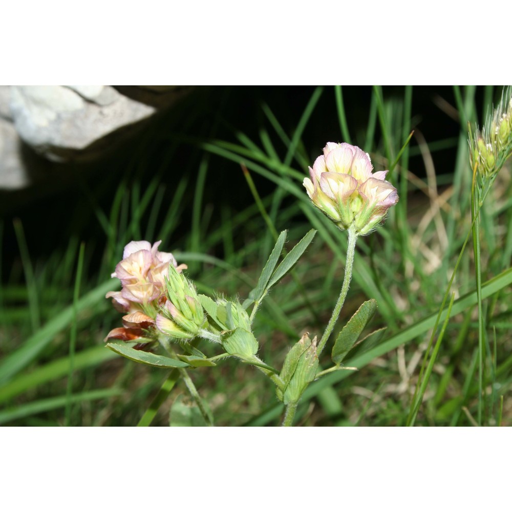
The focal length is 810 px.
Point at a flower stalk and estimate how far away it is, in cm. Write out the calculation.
Position in the image: (343, 290)
Opposite edges: (318, 356), (354, 229)
Size in the image = sqrt((354 - 318)^2 + (356 - 229)^2) = 132 px
True size ≈ 2.5 cm
Depth = focal length * true size / size in the image = 810 * 2.5 / 132 = 15.3 cm
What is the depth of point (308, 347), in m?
0.157
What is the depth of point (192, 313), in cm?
15.4
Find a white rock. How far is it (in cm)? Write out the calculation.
Position in the image: (70, 116)
Opposite edges: (14, 120), (154, 111)
Size in the image = sqrt((154 - 14)^2 + (120 - 111)^2) = 140 px
True size ≈ 4.2 cm
Depth = focal length * true size / size in the image = 810 * 4.2 / 140 = 24.3 cm
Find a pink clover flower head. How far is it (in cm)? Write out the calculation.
Position in the image: (349, 188)
Opposite edges: (318, 156), (381, 220)
Size in the image = sqrt((381 - 318)^2 + (220 - 156)^2) = 90 px
True size ≈ 1.7 cm
Depth = focal length * true size / size in the image = 810 * 1.7 / 90 = 15.3 cm
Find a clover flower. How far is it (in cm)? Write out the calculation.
Position in the image: (141, 289)
Opposite edges: (130, 340), (149, 242)
Size in the image = sqrt((149 - 130)^2 + (340 - 242)^2) = 100 px
True size ≈ 2.0 cm
Depth = focal length * true size / size in the image = 810 * 2.0 / 100 = 16.2 cm
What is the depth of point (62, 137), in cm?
24.8
